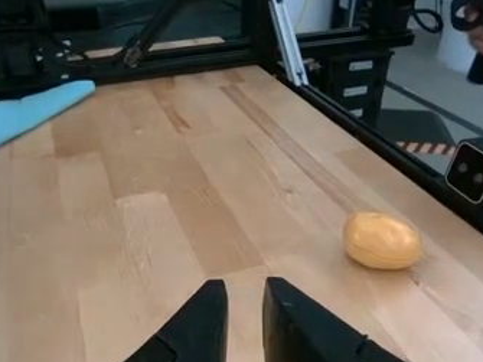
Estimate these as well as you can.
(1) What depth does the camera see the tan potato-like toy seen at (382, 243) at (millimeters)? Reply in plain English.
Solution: The distance between the lens and the tan potato-like toy seen at (382, 243) is 336 millimeters.
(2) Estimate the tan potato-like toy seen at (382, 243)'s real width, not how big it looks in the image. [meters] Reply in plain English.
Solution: The tan potato-like toy seen at (382, 243) has a width of 0.053 meters.
